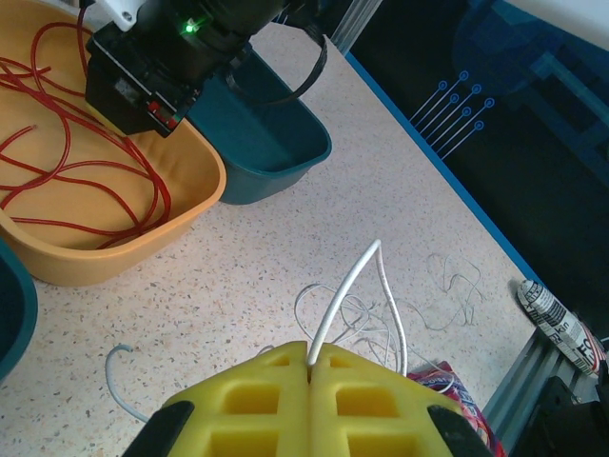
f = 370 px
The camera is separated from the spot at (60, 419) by 0.215m.
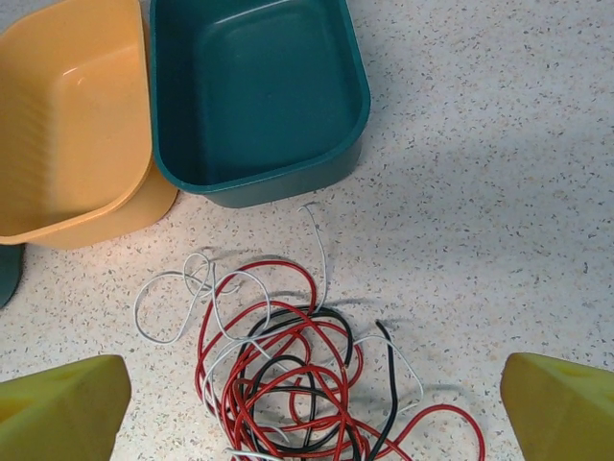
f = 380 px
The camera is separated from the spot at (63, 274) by 0.340m.
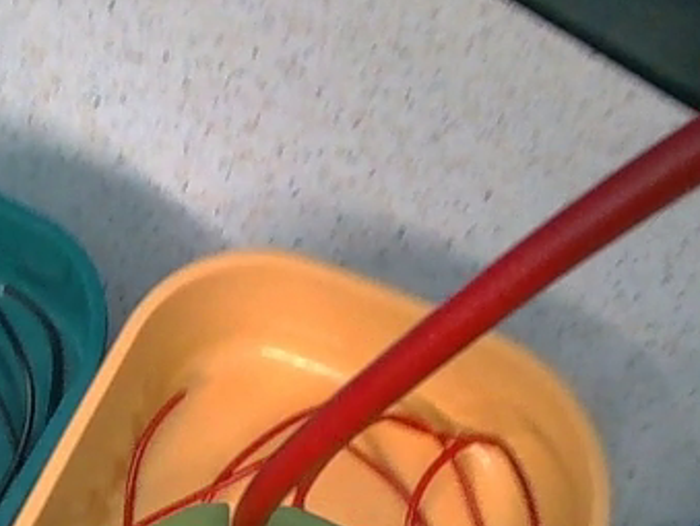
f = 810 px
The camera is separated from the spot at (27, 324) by 0.322m.
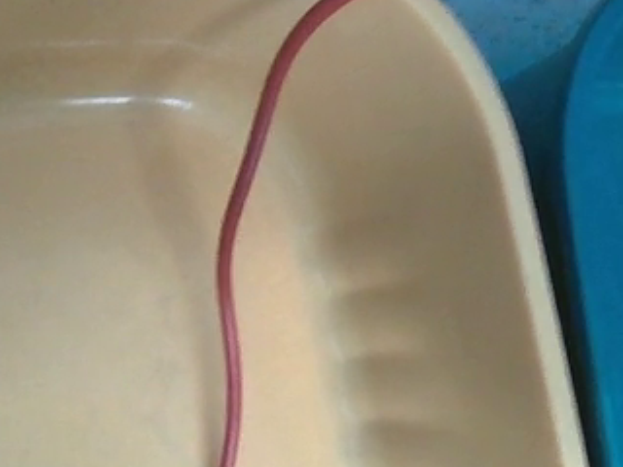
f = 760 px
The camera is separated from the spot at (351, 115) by 0.151m.
